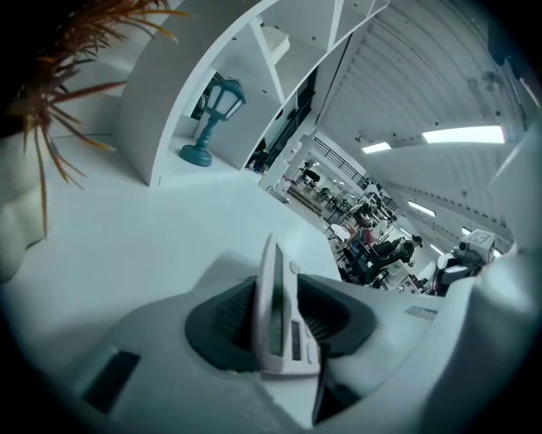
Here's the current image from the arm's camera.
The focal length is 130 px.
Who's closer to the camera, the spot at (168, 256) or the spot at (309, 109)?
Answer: spot at (168, 256)
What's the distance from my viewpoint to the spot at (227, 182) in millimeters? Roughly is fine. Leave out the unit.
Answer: 283
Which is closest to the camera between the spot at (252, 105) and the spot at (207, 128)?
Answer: spot at (207, 128)
